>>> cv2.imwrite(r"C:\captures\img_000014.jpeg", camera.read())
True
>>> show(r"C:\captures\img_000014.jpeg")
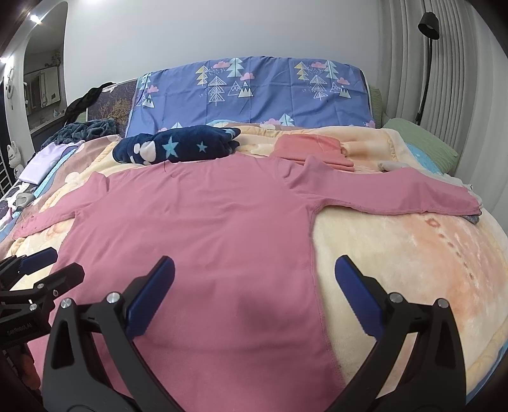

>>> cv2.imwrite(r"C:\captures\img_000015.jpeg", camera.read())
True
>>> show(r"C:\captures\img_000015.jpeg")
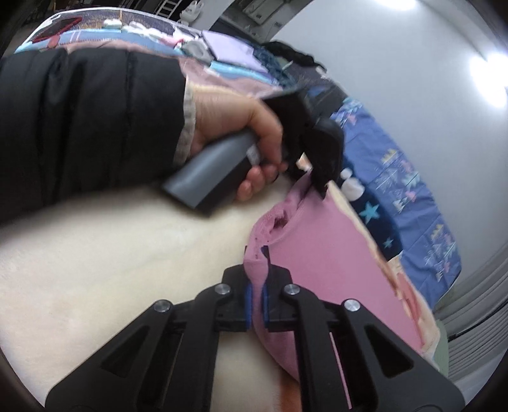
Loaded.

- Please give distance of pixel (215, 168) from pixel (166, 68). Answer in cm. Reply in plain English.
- Straight-line distance, pixel (215, 168) to pixel (166, 68): 7.0 cm.
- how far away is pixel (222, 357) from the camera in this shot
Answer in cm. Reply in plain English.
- Relative to the camera, pixel (222, 357) sits at a depth of 7.6 cm.
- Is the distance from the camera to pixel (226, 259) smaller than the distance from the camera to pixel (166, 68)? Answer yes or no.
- No
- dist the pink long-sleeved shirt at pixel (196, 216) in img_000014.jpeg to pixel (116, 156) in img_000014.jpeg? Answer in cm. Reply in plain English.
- As the crow flies, the pink long-sleeved shirt at pixel (196, 216) in img_000014.jpeg to pixel (116, 156) in img_000014.jpeg is 44.6 cm.
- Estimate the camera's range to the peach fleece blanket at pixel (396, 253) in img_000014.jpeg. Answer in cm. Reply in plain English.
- The peach fleece blanket at pixel (396, 253) in img_000014.jpeg sits 19.4 cm from the camera.
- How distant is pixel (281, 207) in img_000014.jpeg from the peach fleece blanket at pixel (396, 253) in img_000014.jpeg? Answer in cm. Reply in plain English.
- The distance of the peach fleece blanket at pixel (396, 253) in img_000014.jpeg from pixel (281, 207) in img_000014.jpeg is about 17.6 cm.
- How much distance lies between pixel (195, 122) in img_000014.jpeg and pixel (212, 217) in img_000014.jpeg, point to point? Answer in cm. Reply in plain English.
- Taking depth into account, pixel (195, 122) in img_000014.jpeg and pixel (212, 217) in img_000014.jpeg are 89.9 cm apart.
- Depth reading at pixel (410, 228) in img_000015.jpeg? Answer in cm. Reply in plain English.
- From the lens, pixel (410, 228) in img_000015.jpeg is about 86.4 cm away.
